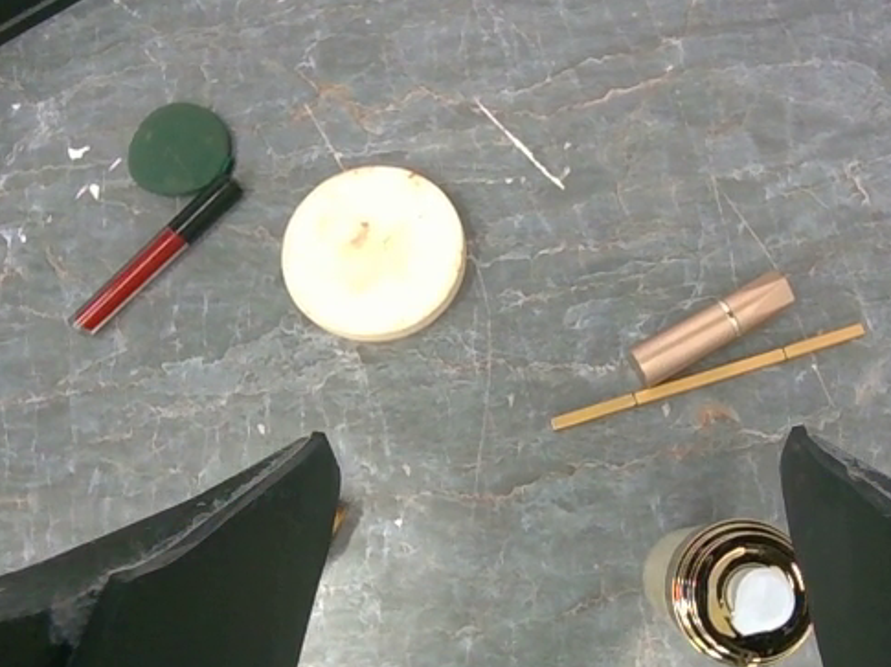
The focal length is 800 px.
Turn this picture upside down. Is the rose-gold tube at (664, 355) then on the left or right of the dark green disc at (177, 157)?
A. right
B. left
B. left

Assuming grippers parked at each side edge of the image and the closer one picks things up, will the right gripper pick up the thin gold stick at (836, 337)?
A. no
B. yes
B. yes

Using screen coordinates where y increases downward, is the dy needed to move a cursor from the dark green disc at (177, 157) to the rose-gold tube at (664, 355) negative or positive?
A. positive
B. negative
A. positive

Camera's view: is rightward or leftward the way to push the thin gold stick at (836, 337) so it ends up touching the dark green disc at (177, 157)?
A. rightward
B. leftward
B. leftward

